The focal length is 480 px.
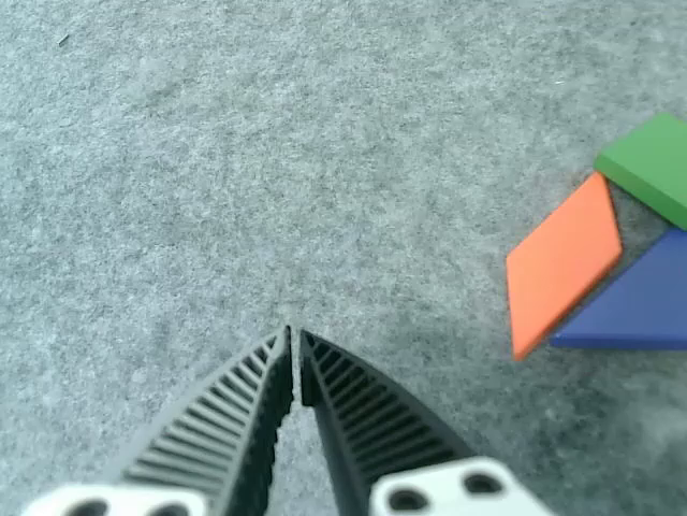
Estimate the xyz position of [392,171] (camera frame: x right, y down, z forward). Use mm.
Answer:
(21, -37, 200)

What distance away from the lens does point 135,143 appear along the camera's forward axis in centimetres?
23.8

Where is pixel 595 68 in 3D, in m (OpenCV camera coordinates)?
(0.109, -0.082, 0.208)

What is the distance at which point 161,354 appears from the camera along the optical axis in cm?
19.1

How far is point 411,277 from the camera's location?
0.182 m

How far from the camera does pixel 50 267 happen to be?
0.220 metres

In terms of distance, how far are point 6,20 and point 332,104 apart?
233mm

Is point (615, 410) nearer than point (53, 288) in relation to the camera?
Yes

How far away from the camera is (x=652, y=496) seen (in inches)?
5.62

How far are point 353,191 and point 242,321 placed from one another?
6.9 cm

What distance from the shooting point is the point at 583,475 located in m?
0.148

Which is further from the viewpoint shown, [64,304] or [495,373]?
[64,304]

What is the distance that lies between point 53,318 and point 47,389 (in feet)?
0.100

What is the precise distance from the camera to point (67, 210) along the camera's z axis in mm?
231

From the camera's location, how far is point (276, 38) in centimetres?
24.2

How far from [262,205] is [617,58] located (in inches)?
6.51

